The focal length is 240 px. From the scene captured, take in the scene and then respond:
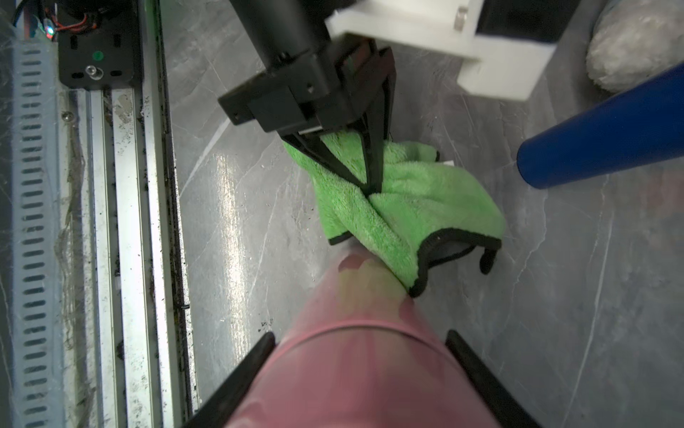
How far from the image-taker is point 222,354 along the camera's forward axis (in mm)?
244

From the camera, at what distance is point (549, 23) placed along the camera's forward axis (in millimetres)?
83

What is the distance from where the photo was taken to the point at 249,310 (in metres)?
0.253

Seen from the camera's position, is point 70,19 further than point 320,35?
Yes

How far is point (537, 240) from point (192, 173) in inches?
16.39

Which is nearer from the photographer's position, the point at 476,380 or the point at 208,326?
the point at 476,380

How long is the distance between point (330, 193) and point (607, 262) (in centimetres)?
37.9

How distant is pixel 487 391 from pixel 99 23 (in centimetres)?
43.2

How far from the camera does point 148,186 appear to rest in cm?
25.9

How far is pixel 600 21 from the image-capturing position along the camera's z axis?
0.897ft

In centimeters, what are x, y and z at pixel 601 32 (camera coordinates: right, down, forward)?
(25.9, -17.1, 25.0)

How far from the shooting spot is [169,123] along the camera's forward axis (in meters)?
0.266

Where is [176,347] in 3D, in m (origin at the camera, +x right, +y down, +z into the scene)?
(-0.181, 0.133, 0.244)

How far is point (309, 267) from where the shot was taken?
0.869ft

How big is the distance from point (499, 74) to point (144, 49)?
14.21 inches

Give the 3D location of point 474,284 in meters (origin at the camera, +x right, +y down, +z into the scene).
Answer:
(0.144, 0.084, 0.285)

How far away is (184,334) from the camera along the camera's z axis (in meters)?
0.245

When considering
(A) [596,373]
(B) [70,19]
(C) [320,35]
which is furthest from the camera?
(A) [596,373]

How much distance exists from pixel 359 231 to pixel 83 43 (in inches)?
13.85

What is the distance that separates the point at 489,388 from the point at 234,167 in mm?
280

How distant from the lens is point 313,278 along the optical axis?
0.865 ft

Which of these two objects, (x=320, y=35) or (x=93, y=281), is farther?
(x=93, y=281)

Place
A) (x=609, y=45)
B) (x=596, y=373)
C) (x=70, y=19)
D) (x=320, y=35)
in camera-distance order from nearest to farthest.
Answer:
(x=320, y=35) < (x=609, y=45) < (x=70, y=19) < (x=596, y=373)
